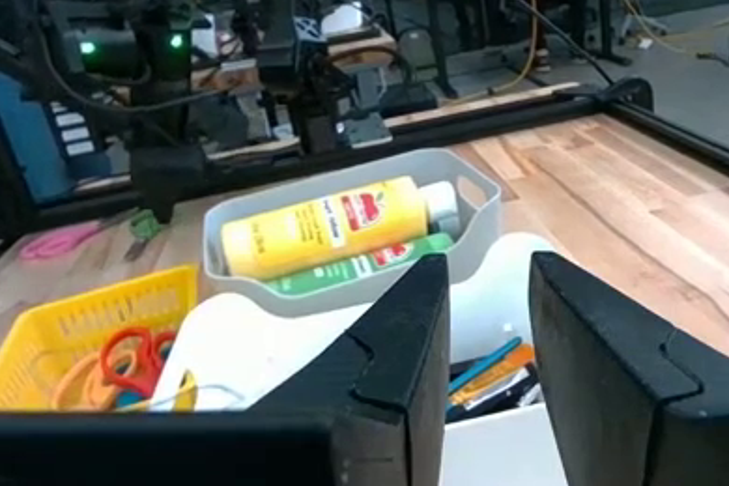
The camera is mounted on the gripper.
Left of the end effector or right of it, where's the yellow bottle @ (x=337, y=221)?
A) right B) left
Answer: B
How far to go forward till I'm level with the yellow bottle @ (x=337, y=221)?
A) 15.0cm B) 27.8cm
Answer: B
